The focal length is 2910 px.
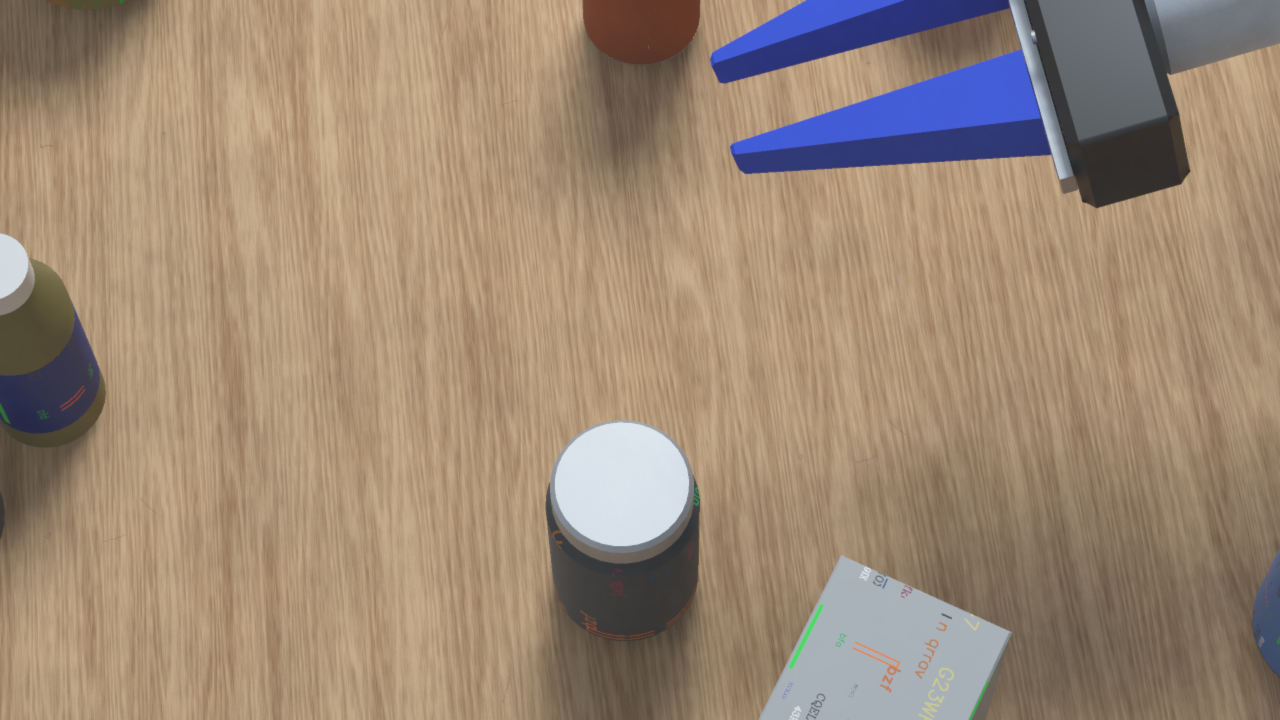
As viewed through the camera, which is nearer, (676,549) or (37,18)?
(676,549)

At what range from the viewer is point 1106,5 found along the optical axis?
3.328 ft

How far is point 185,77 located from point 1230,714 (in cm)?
53.8

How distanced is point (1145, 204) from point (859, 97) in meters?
0.136

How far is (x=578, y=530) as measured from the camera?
3.647 feet

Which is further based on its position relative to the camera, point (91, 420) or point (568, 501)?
point (91, 420)

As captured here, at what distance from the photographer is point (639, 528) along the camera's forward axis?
1112 mm

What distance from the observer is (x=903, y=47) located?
1319 mm

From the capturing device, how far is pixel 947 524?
1.218 metres

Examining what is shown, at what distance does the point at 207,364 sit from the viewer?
1254 mm

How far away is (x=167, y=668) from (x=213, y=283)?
17.7 centimetres

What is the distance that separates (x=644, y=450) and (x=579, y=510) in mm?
35

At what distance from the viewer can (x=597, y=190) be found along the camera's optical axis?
1289 millimetres

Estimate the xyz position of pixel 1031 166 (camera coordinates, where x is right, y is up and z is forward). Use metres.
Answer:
(0.174, 0.086, 1.291)

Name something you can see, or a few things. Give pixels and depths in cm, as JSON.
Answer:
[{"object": "jar", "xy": [623, 530], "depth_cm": 111.1}]

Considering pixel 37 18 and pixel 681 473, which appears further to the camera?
pixel 37 18

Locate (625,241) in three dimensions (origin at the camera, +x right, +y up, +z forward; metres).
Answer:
(-0.006, 0.052, 1.278)

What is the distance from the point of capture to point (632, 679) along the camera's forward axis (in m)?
1.191
